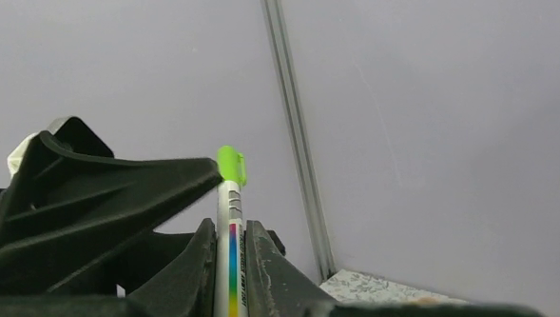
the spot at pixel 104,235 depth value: 12.9 centimeters
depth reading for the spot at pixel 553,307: 71.0 centimeters
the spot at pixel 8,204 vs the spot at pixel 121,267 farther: the spot at pixel 121,267
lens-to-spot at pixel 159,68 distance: 74.5 centimeters
